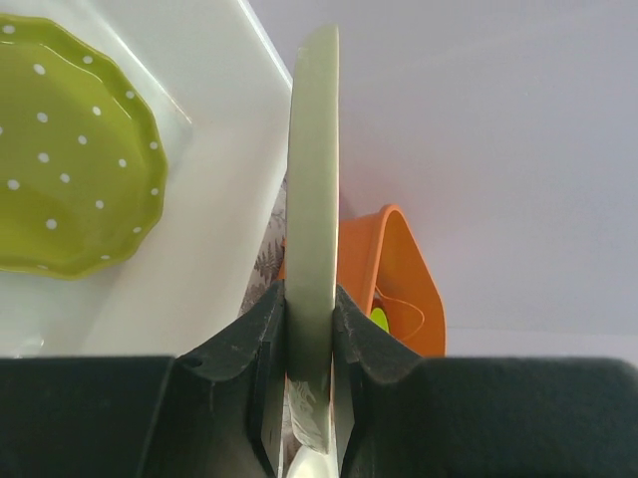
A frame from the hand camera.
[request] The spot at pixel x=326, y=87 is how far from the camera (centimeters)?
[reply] It's 12.0 cm away.
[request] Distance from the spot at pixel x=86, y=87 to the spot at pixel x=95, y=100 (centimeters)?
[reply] ~1.2 cm
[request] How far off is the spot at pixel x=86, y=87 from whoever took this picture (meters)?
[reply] 0.326 m, roughly.
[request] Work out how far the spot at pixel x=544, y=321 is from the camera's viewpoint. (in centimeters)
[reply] Around 90.8 cm.
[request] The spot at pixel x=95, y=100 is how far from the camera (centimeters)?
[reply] Roughly 33.2 cm.
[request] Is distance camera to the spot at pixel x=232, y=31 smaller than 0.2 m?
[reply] Nope.
